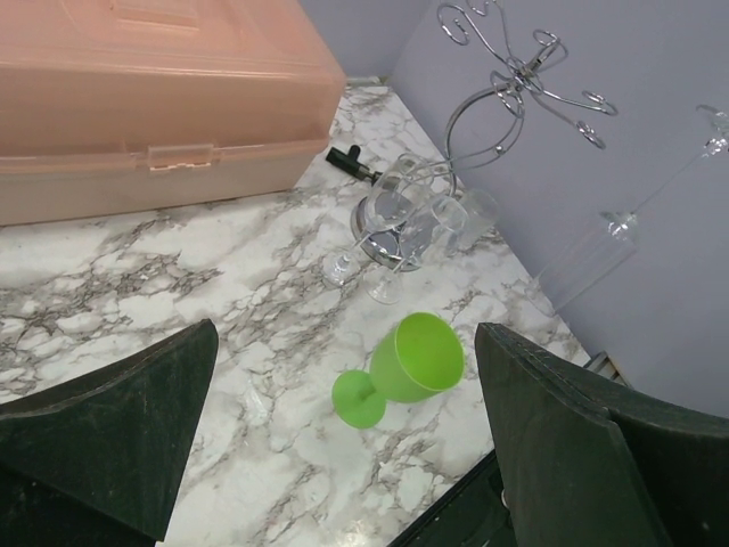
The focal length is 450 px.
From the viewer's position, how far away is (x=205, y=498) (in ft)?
1.433

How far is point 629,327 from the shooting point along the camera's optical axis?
786 millimetres

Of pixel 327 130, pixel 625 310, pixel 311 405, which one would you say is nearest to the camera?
pixel 311 405

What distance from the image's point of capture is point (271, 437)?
1.625 ft

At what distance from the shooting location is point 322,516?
47.7 centimetres

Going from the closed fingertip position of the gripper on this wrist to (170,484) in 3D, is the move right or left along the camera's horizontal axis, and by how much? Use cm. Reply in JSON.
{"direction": "left", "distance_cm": 4.4}

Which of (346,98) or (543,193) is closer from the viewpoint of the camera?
(543,193)

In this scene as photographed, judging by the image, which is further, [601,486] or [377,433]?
[377,433]

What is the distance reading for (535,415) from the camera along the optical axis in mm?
99

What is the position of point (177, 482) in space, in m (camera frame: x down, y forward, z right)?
(0.054, 0.118, -0.051)

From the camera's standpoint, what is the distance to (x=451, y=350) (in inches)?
18.51

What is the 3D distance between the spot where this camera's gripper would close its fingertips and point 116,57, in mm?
392

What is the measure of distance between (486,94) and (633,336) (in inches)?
20.72

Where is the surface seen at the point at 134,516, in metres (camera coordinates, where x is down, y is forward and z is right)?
(0.051, 0.095, -0.050)

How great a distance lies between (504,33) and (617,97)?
242 mm

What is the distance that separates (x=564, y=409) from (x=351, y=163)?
2.359ft

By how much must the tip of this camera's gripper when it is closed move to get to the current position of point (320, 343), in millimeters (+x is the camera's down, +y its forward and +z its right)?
(66, 434, -55)

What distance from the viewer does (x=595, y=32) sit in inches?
27.39

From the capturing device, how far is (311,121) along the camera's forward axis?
22.30 inches

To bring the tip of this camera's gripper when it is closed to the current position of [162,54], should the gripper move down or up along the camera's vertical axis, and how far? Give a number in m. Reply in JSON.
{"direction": "up", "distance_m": 0.233}

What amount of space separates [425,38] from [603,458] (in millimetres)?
1010

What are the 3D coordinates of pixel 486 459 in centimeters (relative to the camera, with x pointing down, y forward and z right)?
(24.7, 60.7, 16.3)

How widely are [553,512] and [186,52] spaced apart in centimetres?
48.9

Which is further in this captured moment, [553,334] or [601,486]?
[553,334]

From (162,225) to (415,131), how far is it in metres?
0.579

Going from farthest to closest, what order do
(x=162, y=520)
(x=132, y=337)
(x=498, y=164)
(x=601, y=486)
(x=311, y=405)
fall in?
1. (x=498, y=164)
2. (x=311, y=405)
3. (x=132, y=337)
4. (x=162, y=520)
5. (x=601, y=486)

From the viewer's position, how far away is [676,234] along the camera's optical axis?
27.15 inches
